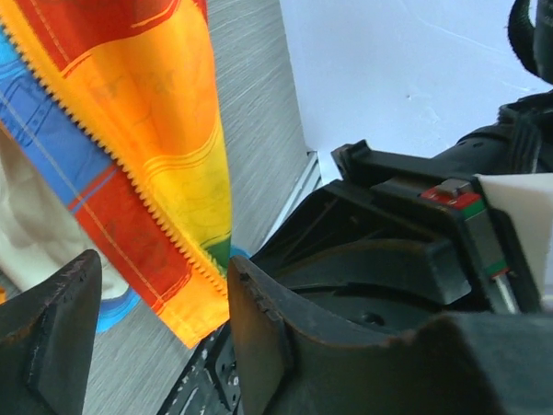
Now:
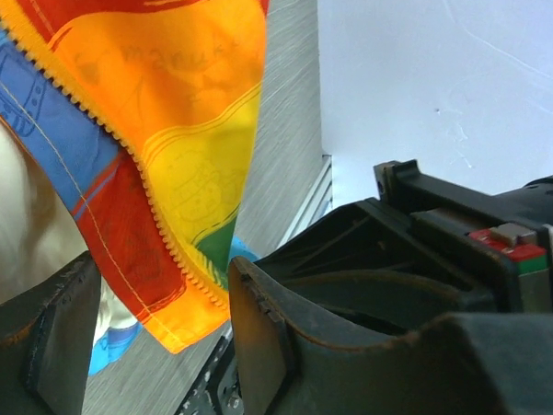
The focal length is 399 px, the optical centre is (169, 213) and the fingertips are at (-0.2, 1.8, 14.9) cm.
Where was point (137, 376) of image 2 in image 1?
[131, 344]
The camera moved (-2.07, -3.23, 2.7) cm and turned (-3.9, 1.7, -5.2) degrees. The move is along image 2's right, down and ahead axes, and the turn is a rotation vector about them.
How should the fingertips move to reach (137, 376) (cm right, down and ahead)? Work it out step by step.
In image 1: (131, 344)
Lens distortion: small
With the camera's turn undone = (131, 344) rotated by (3.9, -1.7, 5.2) degrees = (110, 311)
Shift in y = 311 - 376 = -65 px
Pixels from centre = 311 - 213 = 98 px
Depth = (focal length · move down - pixels from centre · move ahead) / shift = (399 · (-3.23) - 98 · 2.7) / (-65) = (-1288.77 - 264.6) / (-65) = -1553.37 / (-65) = 23.9 cm
Right of the camera = (x - centre x) · depth / focal length = (137 - 169) · 23.9 / 399 = -1.9 cm
Down from the camera = (y - centre y) · depth / focal length = (376 - 213) · 23.9 / 399 = 9.8 cm
Offset = (right, down, depth) - fingertips = (-1.9, 9.8, 23.9) - (-0.2, 1.8, 14.9) = (-1.7, 8.0, 9.0) cm
Would closing now pinch that exact spot? no
